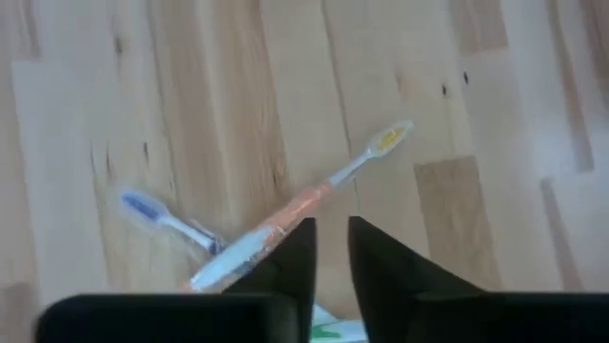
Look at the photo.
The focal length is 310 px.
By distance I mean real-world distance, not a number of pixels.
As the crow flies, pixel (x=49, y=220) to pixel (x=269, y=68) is 181 millimeters.
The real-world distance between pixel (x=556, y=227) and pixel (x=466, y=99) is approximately 113 millimeters.
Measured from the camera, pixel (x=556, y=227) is 221 millimeters away.
